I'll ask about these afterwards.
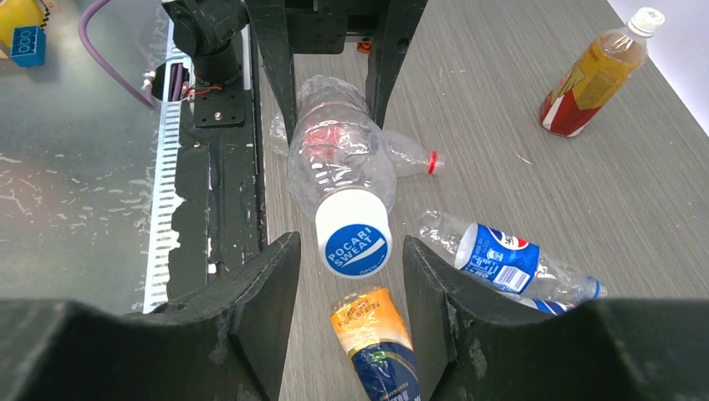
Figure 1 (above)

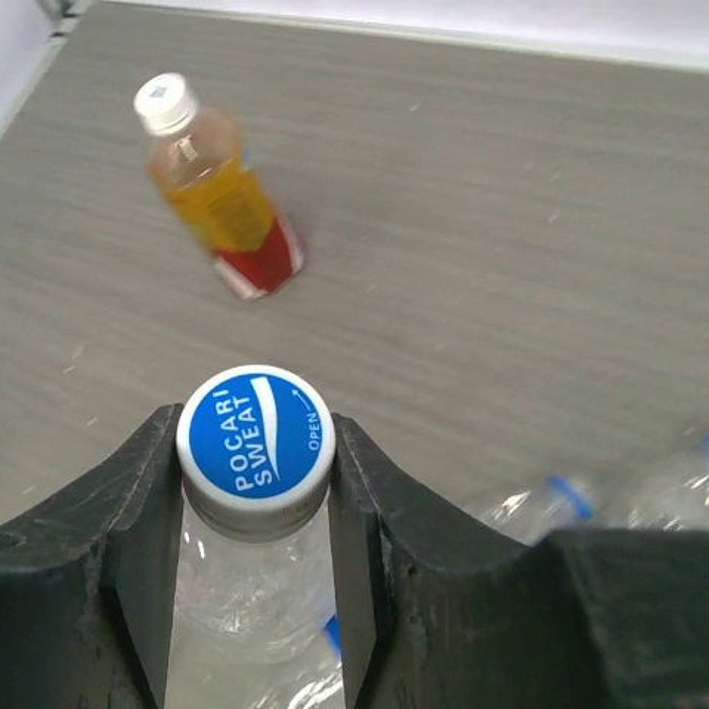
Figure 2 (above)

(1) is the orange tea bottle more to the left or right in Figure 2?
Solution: left
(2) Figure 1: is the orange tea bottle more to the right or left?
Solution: right
